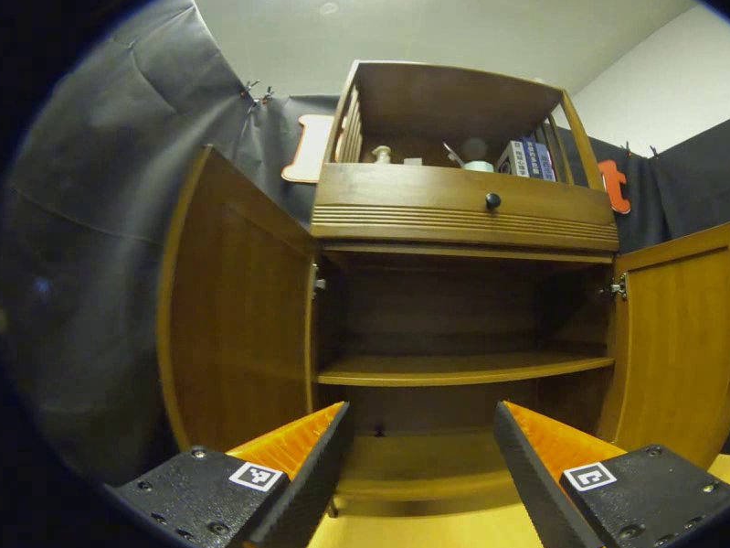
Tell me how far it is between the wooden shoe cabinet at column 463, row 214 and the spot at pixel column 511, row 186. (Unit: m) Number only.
0.101
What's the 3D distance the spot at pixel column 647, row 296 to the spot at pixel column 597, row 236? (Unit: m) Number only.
0.141
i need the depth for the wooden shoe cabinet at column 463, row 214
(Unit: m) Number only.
0.384
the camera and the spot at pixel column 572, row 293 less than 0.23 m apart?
no
